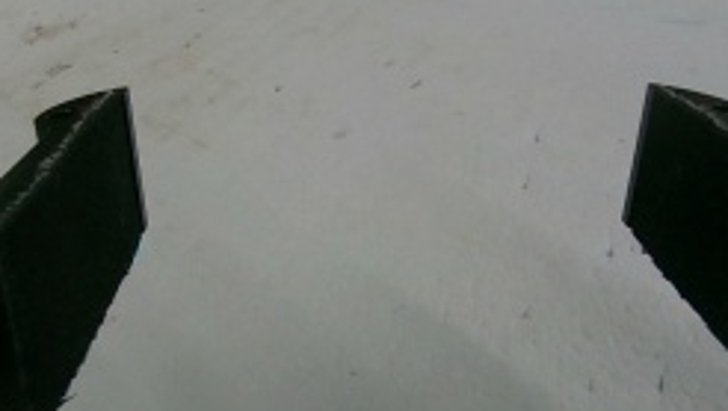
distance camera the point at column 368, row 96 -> Around 20.0 cm
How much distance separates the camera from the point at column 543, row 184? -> Around 17.1 cm
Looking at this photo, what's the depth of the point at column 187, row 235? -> Around 16.5 cm
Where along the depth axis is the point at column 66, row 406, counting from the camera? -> Around 13.4 cm
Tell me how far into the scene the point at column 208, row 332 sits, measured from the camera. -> Around 14.5 cm
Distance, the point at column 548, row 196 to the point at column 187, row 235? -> Around 9.3 cm
